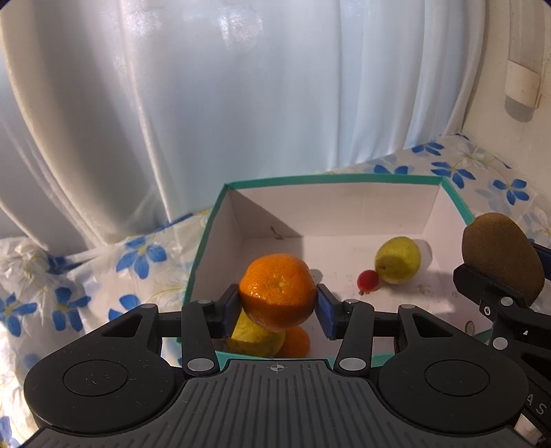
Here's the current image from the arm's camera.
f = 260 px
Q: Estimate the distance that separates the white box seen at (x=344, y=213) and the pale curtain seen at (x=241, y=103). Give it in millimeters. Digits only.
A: 209
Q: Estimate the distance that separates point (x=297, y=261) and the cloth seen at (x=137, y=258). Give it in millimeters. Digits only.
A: 337
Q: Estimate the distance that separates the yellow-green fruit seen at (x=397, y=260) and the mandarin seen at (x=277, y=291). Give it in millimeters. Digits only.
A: 201
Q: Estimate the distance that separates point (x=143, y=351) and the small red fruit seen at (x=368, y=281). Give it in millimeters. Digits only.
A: 276
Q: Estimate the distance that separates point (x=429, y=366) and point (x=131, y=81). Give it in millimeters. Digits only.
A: 342
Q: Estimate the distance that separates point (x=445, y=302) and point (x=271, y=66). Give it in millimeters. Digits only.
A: 391
